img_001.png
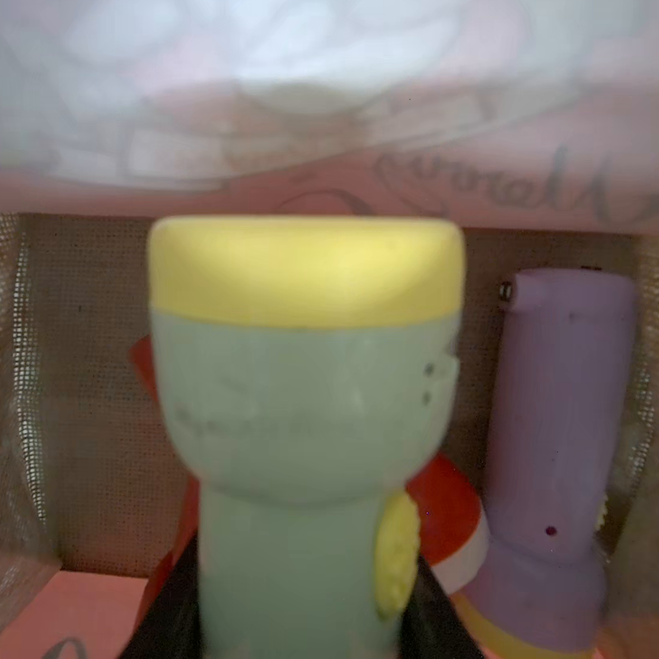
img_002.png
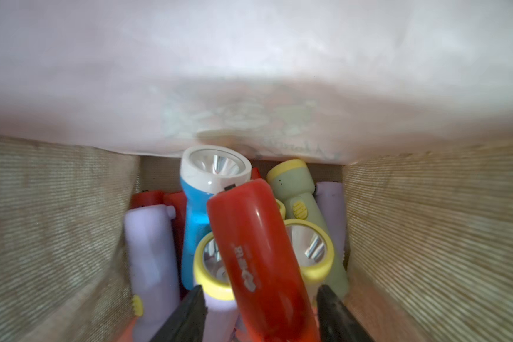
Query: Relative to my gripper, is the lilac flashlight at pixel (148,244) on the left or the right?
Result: Left
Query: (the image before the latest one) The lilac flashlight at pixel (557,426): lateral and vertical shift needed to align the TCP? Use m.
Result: Right: 0.080 m, up: 0.002 m
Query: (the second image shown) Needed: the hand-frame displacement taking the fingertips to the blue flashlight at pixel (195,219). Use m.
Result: Left: 0.046 m, up: 0.001 m, forward: 0.051 m
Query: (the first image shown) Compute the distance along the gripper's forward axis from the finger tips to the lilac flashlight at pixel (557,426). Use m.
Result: 0.033 m
